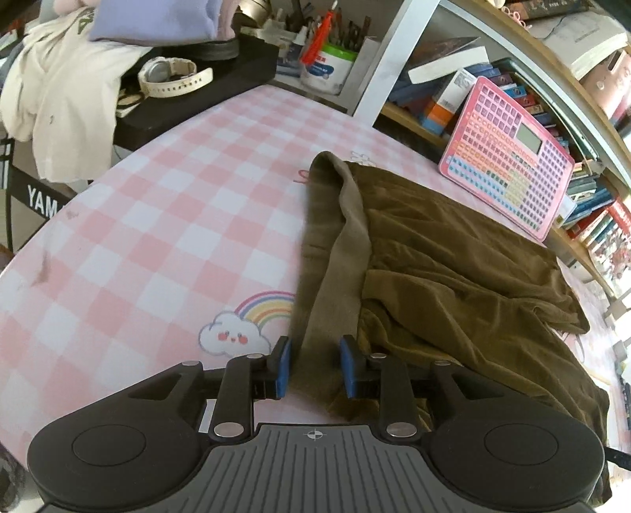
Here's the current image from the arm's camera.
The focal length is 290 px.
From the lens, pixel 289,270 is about 21.2 centimetres away.
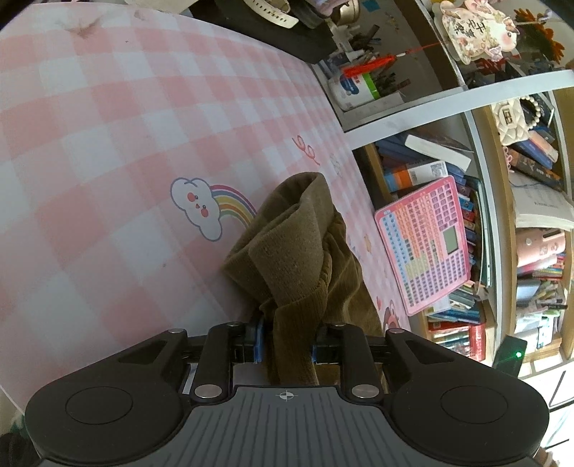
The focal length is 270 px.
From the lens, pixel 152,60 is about 13.0 centimetres away.
